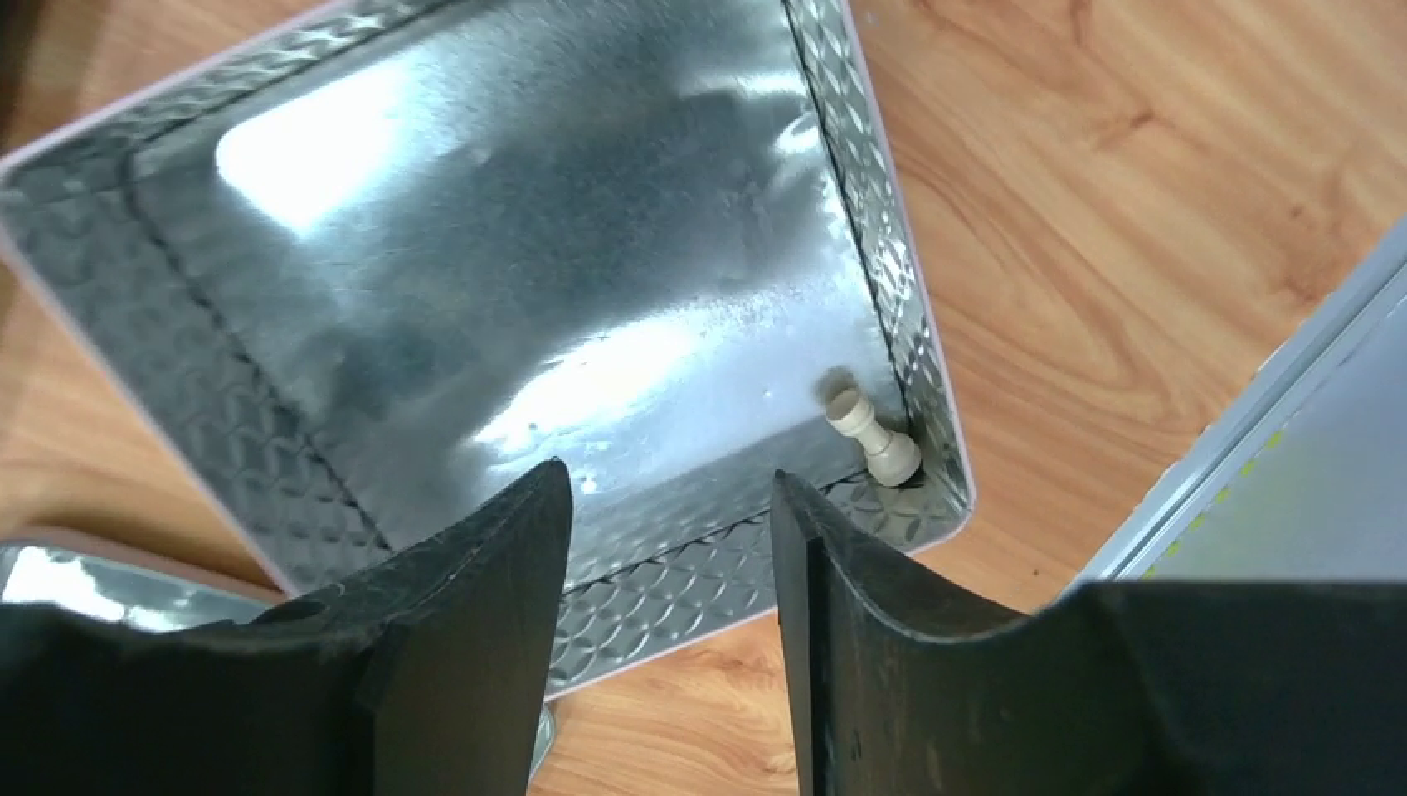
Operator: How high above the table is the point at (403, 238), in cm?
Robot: approx. 0.0 cm
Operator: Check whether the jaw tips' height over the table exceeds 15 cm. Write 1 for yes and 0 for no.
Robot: 0
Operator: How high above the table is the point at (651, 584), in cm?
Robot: approx. 2.0 cm
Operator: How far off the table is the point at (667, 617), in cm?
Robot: approx. 3.5 cm
